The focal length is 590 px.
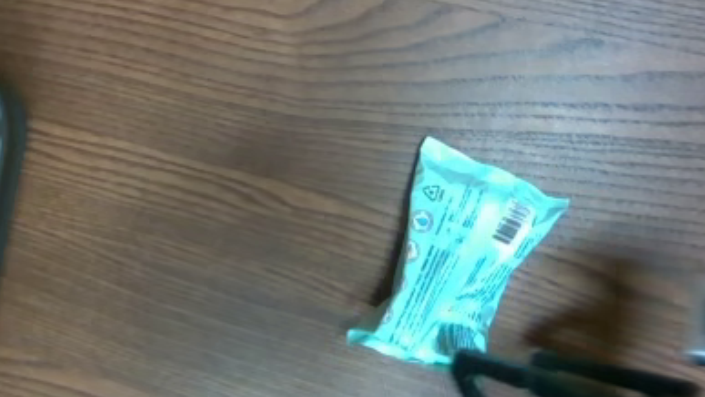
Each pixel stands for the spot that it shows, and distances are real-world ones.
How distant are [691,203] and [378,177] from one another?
0.568 ft

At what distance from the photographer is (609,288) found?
363 mm

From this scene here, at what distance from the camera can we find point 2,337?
1.267ft

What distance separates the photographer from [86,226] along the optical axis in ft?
1.24

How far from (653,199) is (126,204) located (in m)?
0.32

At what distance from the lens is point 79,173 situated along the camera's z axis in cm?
37.4

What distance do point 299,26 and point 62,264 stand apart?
0.730ft

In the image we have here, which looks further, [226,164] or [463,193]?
[226,164]

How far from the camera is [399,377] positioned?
0.37 meters

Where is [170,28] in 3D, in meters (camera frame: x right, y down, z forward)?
(-0.115, -0.107, 0.365)

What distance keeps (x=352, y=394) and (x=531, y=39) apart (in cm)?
23.7

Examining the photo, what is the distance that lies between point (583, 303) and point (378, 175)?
0.14 metres

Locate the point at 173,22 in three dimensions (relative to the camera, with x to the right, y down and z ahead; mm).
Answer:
(-112, -110, 364)

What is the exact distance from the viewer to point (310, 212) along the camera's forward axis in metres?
0.37

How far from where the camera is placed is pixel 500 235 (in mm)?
339

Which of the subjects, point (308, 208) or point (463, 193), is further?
point (308, 208)

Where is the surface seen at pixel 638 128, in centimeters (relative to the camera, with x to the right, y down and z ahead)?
(15.7, -3.8, 35.6)

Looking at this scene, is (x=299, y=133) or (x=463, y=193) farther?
(x=299, y=133)

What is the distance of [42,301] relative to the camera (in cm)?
38.2

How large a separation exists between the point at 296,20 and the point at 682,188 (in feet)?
0.79

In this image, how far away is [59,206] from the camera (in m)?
0.38
